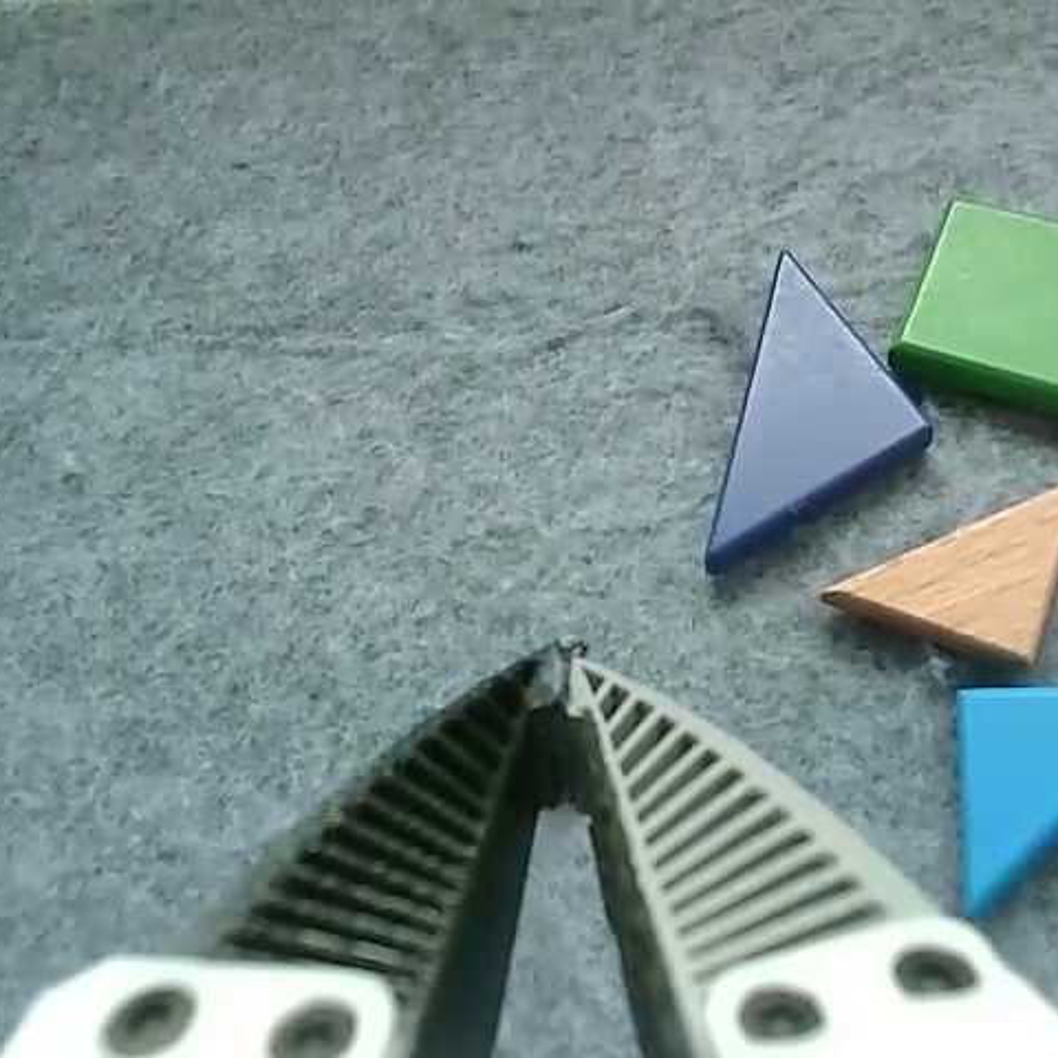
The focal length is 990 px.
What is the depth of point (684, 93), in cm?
22.0
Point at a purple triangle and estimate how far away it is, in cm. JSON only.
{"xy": [807, 419], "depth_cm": 17.6}
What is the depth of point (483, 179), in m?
0.223
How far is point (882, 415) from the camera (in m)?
0.173
